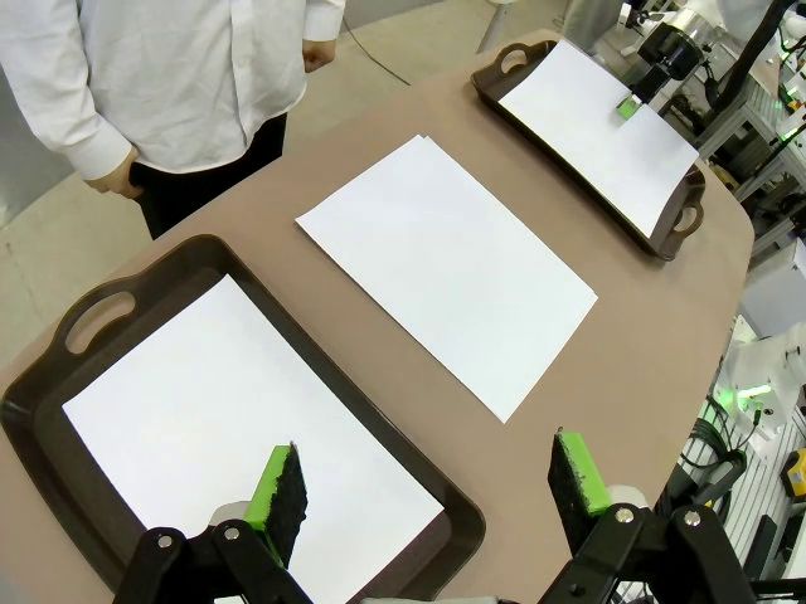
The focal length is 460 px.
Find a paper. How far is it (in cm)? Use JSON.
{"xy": [421, 235], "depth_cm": 49.7}
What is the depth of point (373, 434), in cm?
39.6
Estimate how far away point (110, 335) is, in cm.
36.8
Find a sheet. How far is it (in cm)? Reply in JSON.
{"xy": [636, 157], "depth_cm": 66.2}
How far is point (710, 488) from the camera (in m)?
0.578
